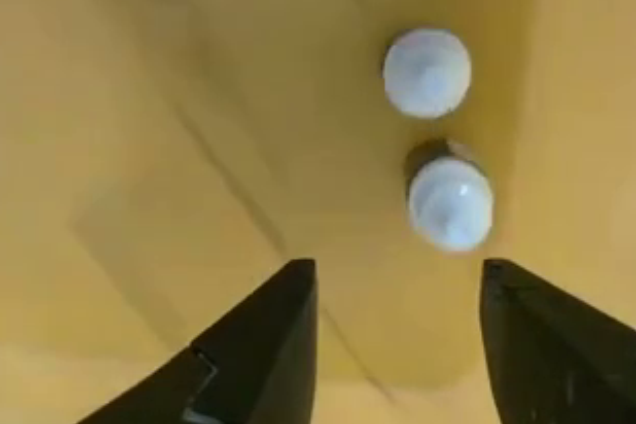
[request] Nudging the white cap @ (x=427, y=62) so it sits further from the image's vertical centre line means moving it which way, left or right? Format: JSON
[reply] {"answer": "right"}
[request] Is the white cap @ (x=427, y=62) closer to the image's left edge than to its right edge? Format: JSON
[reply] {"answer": "no"}
